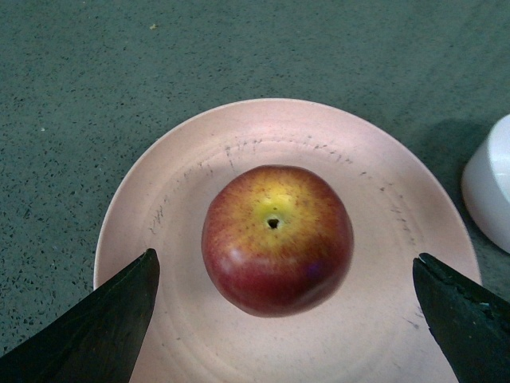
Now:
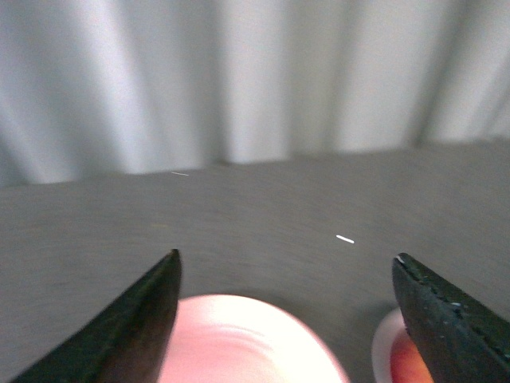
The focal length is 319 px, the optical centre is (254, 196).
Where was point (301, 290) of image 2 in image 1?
[370, 107]
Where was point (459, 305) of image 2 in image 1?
on the gripper
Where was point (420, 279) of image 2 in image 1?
on the gripper
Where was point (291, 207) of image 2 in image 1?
[336, 16]
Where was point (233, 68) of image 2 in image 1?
out of view
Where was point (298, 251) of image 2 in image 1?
[357, 65]
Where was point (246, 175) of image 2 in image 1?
out of view
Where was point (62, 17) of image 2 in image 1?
out of view
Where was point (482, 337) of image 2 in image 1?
on the gripper
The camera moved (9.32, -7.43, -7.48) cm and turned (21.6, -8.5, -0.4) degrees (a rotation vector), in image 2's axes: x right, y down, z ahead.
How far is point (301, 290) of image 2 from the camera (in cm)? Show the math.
In image 1: (370, 107)
Lens distortion: small
Without the rotation = (370, 107) rotated by (-21.6, 8.5, 0.4) degrees = (423, 229)
Shift in x = 423 - 301 = 122 px
Pixels from centre = 423 - 254 = 169 px
Depth = (focal length * move right - pixels from centre * move ahead) / shift = (319 * 9.32 - 169 * (-7.48)) / 122 = (2973.08 - (-1264.12)) / 122 = 4237.2 / 122 = 34.7 cm
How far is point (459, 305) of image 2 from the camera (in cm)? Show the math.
In image 1: it moves with the camera, so can't triangulate
Depth: about 7.4 cm
